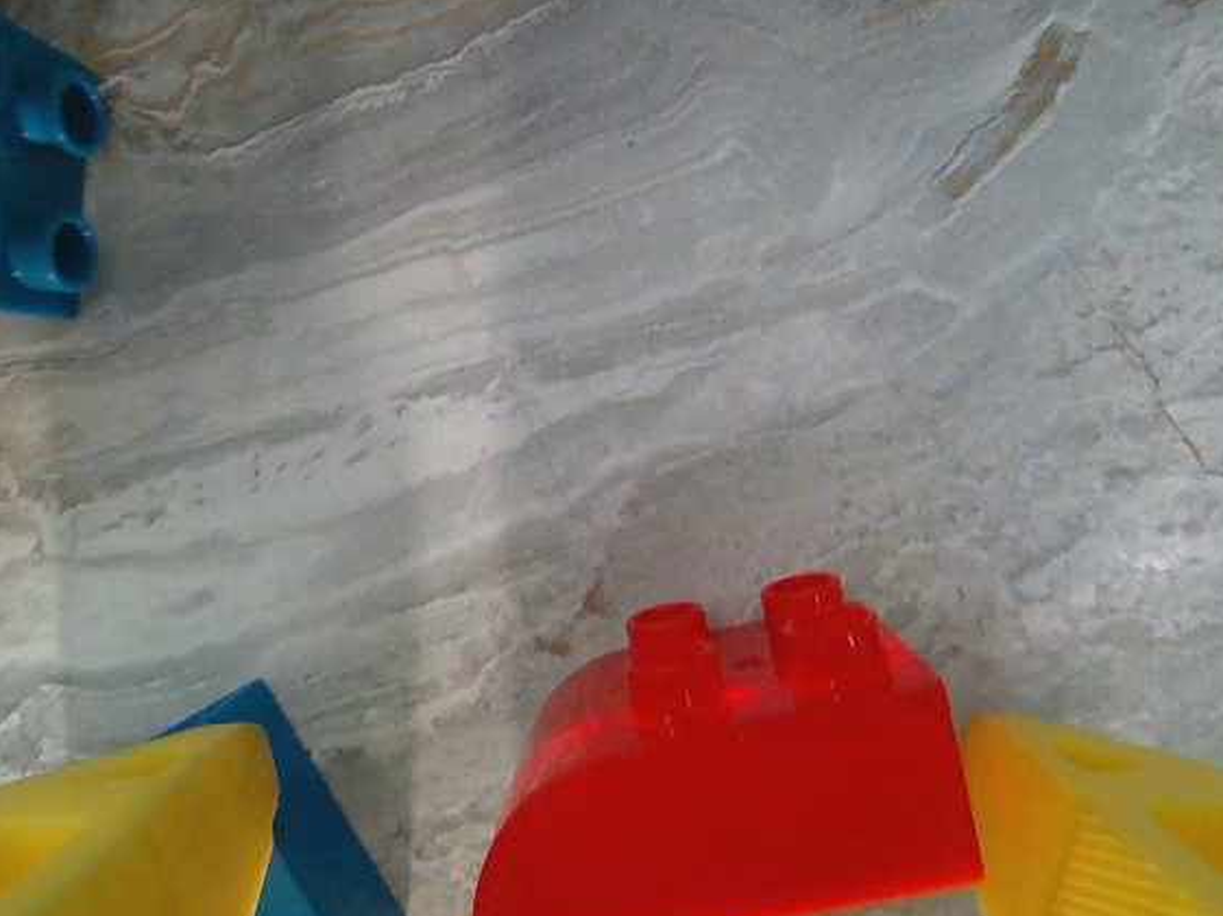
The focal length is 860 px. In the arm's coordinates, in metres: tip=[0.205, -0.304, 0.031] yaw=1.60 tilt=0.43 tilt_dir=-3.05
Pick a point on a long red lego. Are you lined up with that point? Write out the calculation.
Long red lego: at (753, 773)
Going straight down, the gripper lands at: (609, 768)
Gap right in the image ≈ 0.013 m
Gap up in the image ≈ 0.007 m
Image right, in the arm's axes = (cos(yaw), sin(yaw)) = (cos(1.60), sin(1.60)) = (-0.029, 1.000)
Image up, in the arm's axes = (-sin(yaw), cos(yaw)) = (-1.000, -0.029)
Move = gap right · image right + gap up · image up = 0.013 · (-0.029, 1.000) + 0.007 · (-1.000, -0.029) = (-0.007, 0.013) m
Goal = tip + move = (0.205, -0.304) + (-0.007, 0.013) = (0.198, -0.291) m
Distance to move = √((-0.007)² + 0.013²) = 0.015 m
Lined up (within 0.02 m)? 0.015 < 0.02, so yes
